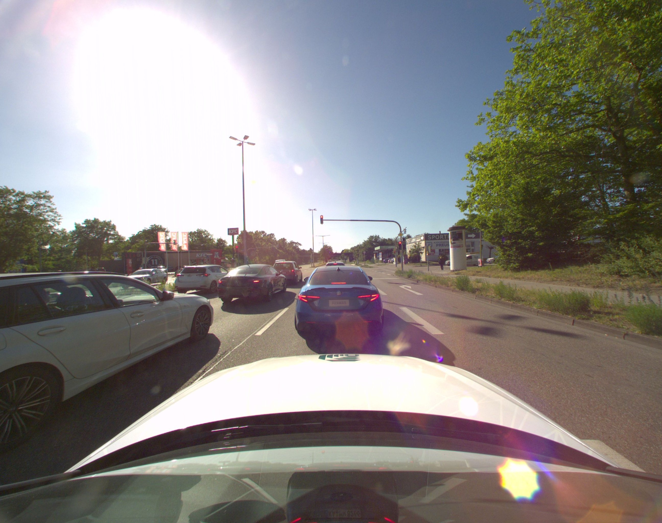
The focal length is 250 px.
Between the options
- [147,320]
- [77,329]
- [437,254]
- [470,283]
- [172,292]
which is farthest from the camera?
[437,254]

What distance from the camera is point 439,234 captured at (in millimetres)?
54834

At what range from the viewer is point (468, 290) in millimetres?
10647

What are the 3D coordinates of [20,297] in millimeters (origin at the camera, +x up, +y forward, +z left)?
(-353, 2337, 2975)

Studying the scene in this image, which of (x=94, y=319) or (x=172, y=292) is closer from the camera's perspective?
(x=94, y=319)

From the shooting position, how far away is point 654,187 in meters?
9.83

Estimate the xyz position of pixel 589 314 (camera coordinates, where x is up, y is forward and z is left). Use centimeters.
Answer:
(-125, 582, -596)

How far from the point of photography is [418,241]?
5980 centimetres

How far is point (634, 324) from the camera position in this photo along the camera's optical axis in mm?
4654

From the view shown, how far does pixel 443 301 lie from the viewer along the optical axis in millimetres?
8995

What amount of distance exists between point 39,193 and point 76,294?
28.6 metres

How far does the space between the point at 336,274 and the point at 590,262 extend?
13.2 metres

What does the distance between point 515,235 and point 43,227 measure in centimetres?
3769

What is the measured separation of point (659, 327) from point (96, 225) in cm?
10640

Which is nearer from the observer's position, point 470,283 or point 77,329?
point 77,329

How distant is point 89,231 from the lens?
74804mm

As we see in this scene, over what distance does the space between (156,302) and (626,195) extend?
18.7 metres

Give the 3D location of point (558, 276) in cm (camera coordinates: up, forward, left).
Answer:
(-78, 1164, -1047)

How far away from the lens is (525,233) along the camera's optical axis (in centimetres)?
1379

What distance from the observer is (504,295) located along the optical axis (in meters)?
8.35

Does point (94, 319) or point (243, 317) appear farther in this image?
point (243, 317)

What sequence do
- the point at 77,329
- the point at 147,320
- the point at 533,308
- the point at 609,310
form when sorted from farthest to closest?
the point at 533,308
the point at 609,310
the point at 147,320
the point at 77,329

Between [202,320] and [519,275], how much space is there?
15.5 meters
